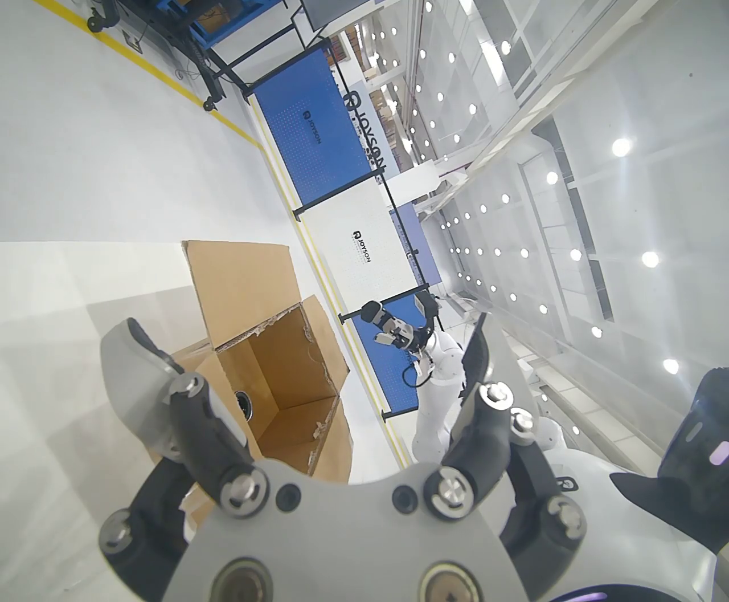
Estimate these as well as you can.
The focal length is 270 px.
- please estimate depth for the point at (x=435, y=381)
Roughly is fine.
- 70 cm
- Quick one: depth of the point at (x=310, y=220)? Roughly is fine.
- 317 cm
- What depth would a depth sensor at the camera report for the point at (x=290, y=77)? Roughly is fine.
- 285 cm
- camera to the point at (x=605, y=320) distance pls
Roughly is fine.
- 480 cm
